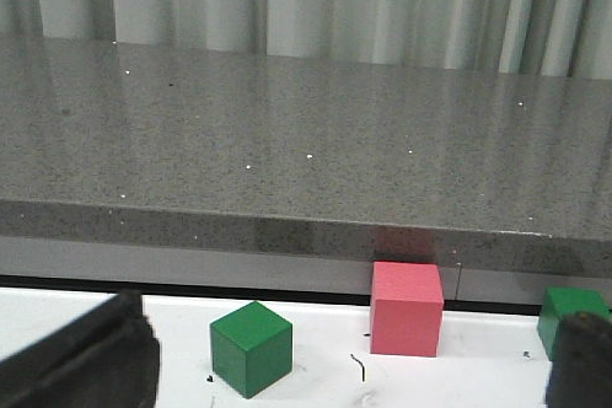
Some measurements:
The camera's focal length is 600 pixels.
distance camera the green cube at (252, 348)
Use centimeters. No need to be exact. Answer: 46 cm
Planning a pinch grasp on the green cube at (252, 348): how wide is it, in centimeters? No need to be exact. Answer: 8 cm
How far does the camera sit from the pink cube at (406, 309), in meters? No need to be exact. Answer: 0.51 m
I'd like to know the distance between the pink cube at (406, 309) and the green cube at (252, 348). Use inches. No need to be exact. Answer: 5 in
